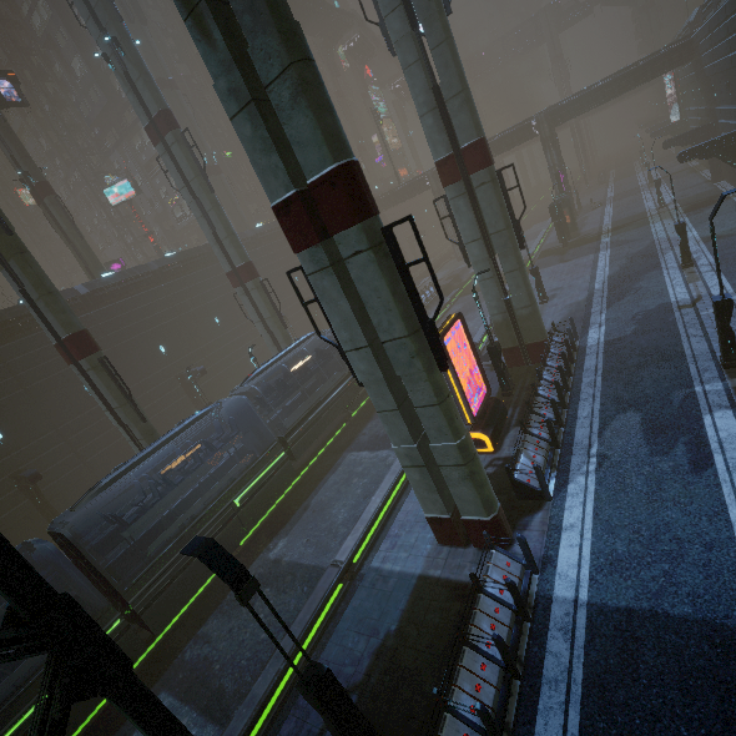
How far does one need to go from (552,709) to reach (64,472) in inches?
1203

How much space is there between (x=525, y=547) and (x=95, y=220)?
7520 cm

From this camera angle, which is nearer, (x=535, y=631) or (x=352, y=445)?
(x=535, y=631)

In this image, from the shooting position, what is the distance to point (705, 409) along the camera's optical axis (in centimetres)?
1195

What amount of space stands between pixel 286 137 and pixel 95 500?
2971 cm

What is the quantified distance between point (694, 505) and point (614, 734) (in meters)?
5.48

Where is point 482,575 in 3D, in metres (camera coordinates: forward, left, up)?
(10.32, -2.98, -5.39)

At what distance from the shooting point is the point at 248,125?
804 cm

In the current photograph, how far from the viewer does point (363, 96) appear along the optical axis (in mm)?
74854

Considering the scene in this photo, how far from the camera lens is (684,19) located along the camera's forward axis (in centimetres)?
7156

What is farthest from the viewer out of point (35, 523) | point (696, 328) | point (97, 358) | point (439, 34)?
point (35, 523)

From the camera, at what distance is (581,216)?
45853mm

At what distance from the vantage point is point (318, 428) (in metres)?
21.1

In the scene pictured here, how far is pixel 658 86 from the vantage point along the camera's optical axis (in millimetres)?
68924

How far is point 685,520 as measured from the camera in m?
9.23

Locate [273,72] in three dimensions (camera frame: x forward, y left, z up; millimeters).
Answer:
(7277, 1700, 5363)

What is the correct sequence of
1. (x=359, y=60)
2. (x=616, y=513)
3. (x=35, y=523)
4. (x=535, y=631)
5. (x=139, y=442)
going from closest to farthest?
(x=535, y=631) → (x=616, y=513) → (x=139, y=442) → (x=35, y=523) → (x=359, y=60)

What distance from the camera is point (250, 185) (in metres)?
56.5

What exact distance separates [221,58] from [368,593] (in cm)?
1321

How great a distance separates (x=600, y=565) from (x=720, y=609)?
7.09ft

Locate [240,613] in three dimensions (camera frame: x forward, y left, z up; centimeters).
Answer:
(1456, 459, -883)

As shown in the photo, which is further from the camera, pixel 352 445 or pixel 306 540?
pixel 352 445

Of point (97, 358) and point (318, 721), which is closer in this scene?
point (318, 721)
